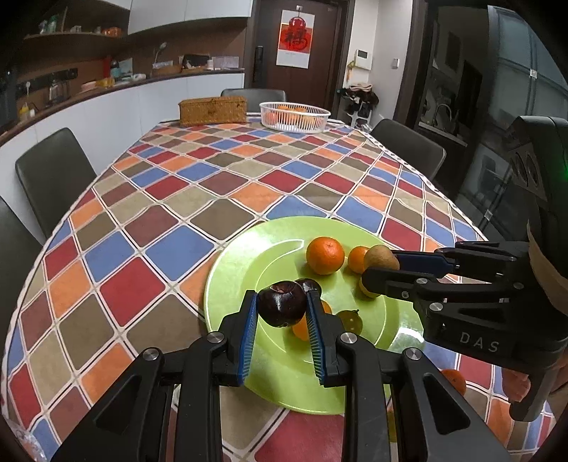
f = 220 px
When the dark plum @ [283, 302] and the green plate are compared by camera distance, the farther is the green plate.
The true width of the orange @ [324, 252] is 3.9 cm.
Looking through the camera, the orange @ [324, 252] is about 21.0 cm away.
